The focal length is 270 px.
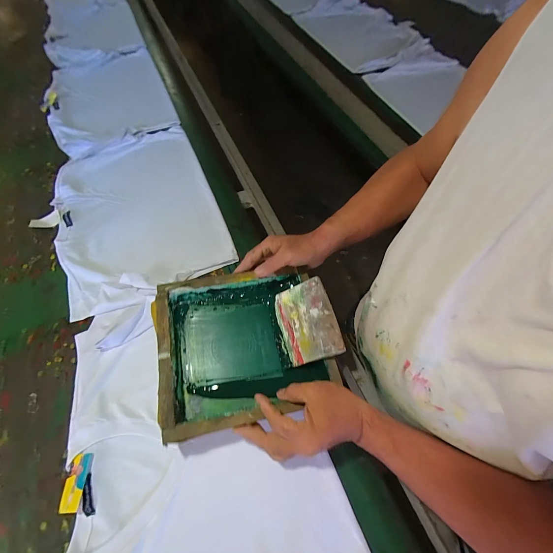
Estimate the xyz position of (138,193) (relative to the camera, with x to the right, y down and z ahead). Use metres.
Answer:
(-0.354, -0.214, 0.705)

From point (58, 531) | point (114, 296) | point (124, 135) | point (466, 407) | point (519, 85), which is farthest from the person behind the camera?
point (124, 135)

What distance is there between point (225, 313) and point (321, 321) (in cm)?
17.4

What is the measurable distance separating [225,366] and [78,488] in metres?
0.264

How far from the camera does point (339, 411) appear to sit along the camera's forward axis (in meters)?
0.358

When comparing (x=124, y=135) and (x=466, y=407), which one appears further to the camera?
(x=124, y=135)

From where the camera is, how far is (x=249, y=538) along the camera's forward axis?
38.3 cm

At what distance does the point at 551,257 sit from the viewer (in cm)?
20.1

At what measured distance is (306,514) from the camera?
0.396 m

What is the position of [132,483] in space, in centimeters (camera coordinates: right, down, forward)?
(-21.6, 31.0, 41.1)

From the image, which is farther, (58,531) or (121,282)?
(121,282)

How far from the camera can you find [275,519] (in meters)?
0.394

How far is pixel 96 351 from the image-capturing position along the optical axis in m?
0.489

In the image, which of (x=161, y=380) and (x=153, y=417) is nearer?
(x=161, y=380)

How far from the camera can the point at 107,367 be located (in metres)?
0.481

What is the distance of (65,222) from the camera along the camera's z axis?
0.648 metres

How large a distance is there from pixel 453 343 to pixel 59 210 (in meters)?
0.835

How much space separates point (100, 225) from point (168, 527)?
1.979ft

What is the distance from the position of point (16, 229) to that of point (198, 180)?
43.9 cm

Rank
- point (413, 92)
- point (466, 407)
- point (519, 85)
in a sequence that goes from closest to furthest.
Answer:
point (519, 85) → point (466, 407) → point (413, 92)

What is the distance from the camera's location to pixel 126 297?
536mm

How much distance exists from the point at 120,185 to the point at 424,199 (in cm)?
71.8

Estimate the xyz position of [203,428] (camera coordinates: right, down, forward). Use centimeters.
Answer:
(-10.1, 20.9, 37.8)
